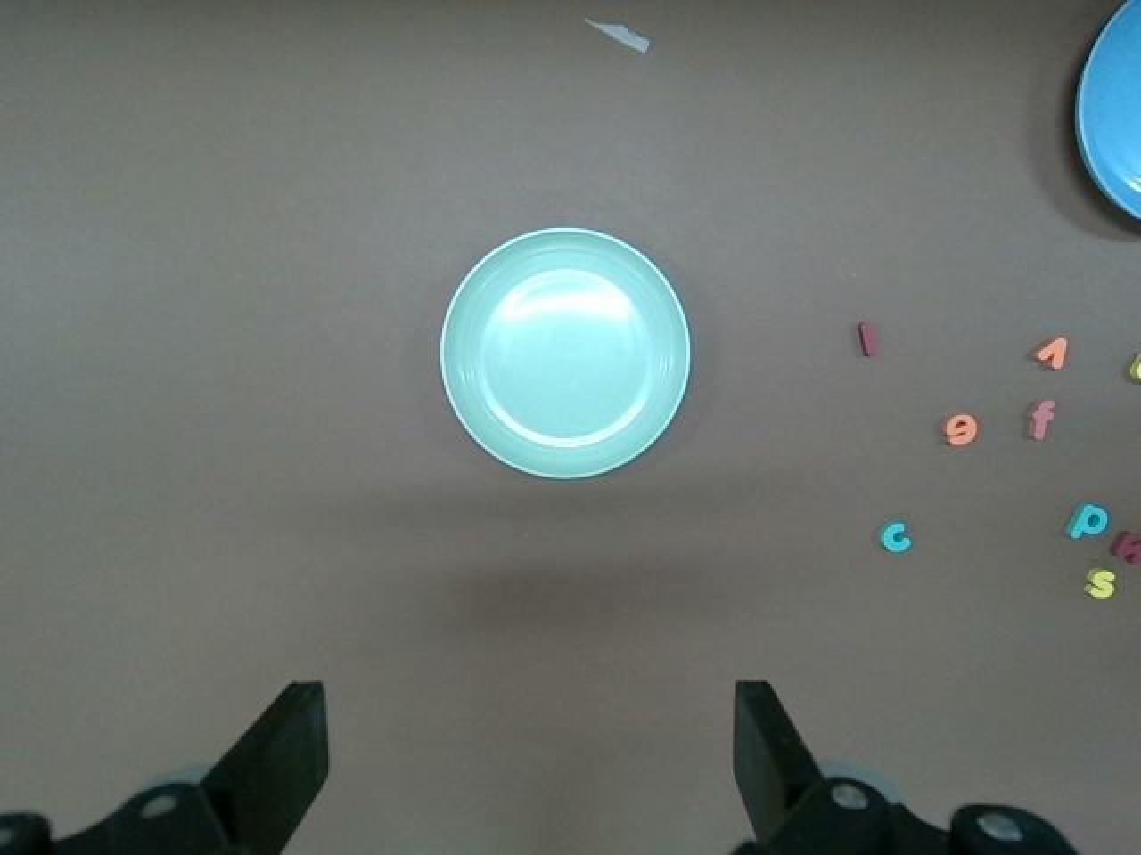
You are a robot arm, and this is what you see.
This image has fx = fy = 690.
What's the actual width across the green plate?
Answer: around 7.7 in
